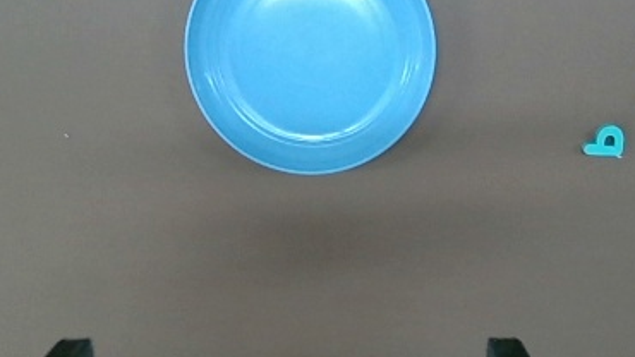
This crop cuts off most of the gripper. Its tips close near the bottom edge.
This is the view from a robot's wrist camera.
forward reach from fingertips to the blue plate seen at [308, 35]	383 millimetres
